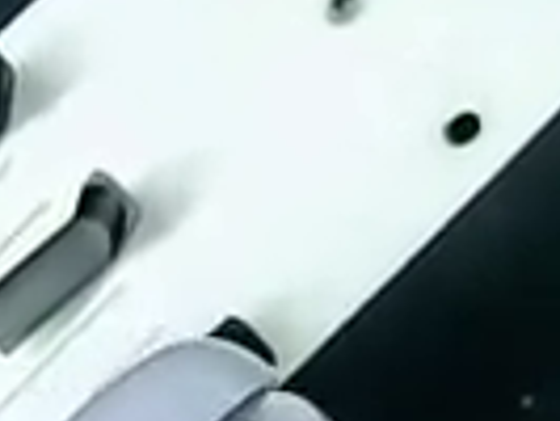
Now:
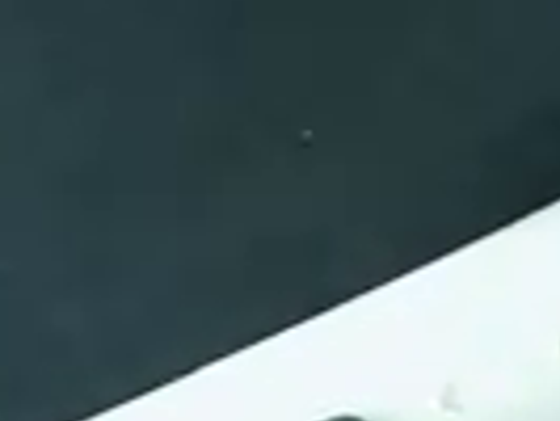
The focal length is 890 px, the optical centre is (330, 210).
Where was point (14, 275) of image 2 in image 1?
out of view
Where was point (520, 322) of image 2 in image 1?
out of view
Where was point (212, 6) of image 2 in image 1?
out of view
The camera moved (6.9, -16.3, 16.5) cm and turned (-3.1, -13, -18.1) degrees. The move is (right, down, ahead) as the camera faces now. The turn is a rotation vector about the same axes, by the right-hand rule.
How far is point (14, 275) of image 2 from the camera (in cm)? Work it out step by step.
Same point in image 1: out of view, so can't triangulate
Estimated depth: about 15.1 cm
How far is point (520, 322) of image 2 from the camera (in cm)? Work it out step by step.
Same point in image 1: out of view, so can't triangulate
Estimated depth: about 13.0 cm
